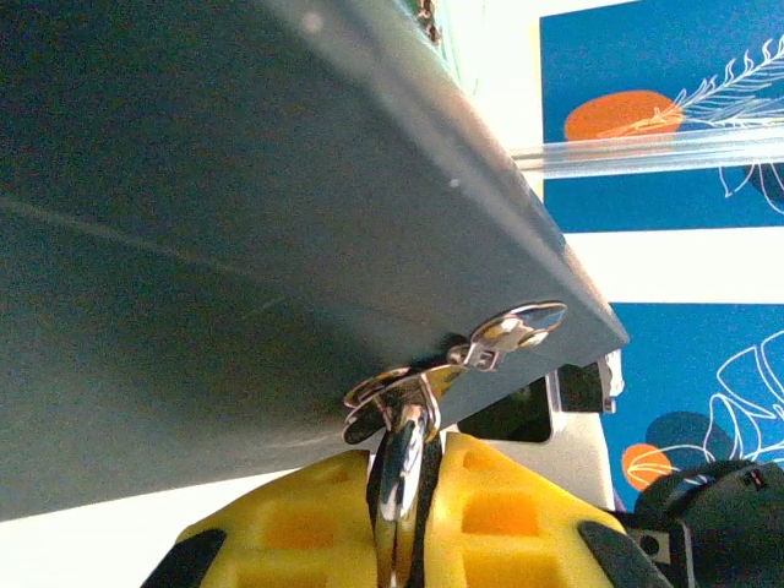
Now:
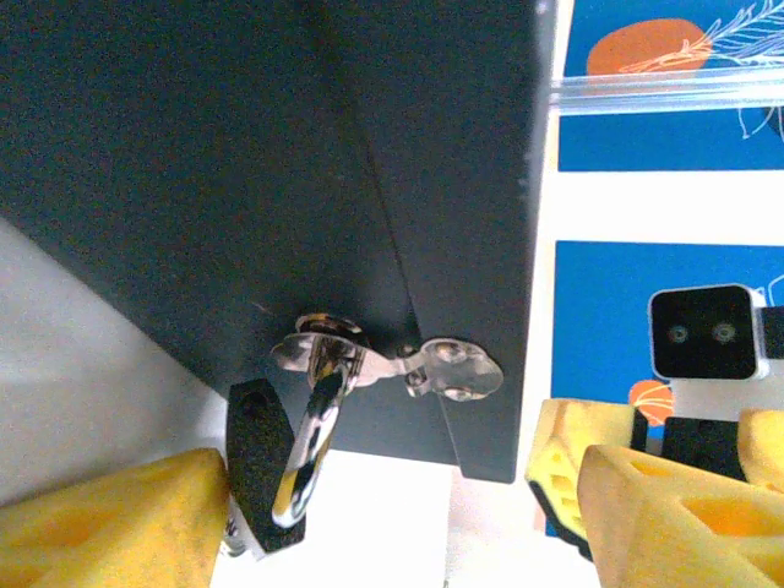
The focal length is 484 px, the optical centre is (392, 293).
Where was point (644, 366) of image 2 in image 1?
[638, 429]
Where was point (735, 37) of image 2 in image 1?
[704, 103]
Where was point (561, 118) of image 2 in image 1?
[546, 181]
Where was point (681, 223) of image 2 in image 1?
[669, 282]
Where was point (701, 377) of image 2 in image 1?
hidden
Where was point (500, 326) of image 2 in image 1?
moved
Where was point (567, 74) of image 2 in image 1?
[547, 141]
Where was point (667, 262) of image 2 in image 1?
[657, 322]
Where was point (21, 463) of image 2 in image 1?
out of view
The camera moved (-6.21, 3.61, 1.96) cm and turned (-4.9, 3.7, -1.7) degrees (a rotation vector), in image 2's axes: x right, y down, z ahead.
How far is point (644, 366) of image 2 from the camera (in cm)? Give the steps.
In image 1: (638, 429)
Lens distortion: small
Without the rotation = (638, 429) rotated by (4.9, -3.7, 1.7) degrees = (592, 388)
Disparity in x = 592 - 644 = -52 px
Pixels from centre = 592 - 392 = 200 px
Depth = (focal length · move right - pixels from centre · move ahead) / disparity = (484 · (-6.21) - 200 · 1.96) / (-52) = (-3005.64 - 392) / (-52) = -3397.64 / (-52) = 65.3 cm
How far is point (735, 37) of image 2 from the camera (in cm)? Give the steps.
In image 1: (704, 103)
Lens distortion: small
Without the rotation = (704, 103) rotated by (4.9, -3.7, 1.7) degrees = (678, 71)
Disparity in x = 678 - 735 = -57 px
Pixels from centre = 678 - 392 = 286 px
Depth = (focal length · move right - pixels from centre · move ahead) / disparity = (484 · (-6.21) - 286 · 1.96) / (-57) = (-3005.64 - 560.56) / (-57) = -3566.2 / (-57) = 62.6 cm
